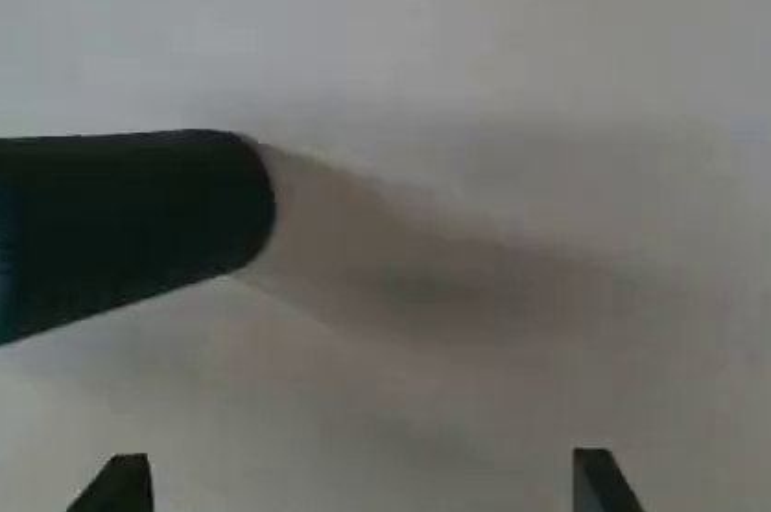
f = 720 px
Centering the tool tip on the vase @ <91, 231> calls for a sideways translation of 142 millimeters left.
To line the gripper up with the vase @ <91, 231> in its own frame, it must move 21 millimeters up.
